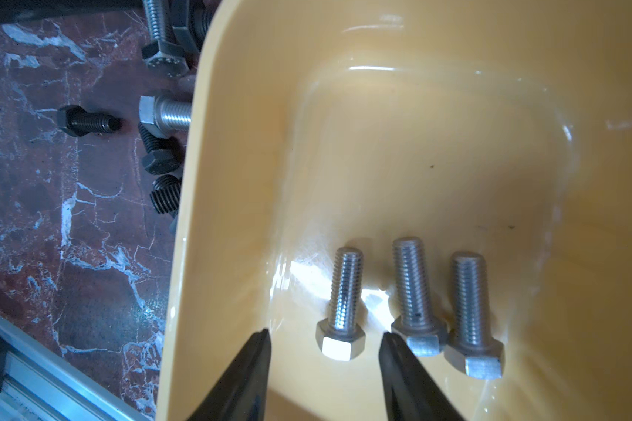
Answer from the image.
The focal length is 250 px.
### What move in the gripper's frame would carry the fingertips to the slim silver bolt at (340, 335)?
Right: 0.3 inches, down: 1.1 inches and forward: 0.9 inches

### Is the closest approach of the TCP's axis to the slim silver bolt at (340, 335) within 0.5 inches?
No

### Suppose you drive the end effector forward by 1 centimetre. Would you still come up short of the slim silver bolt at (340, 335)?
Yes

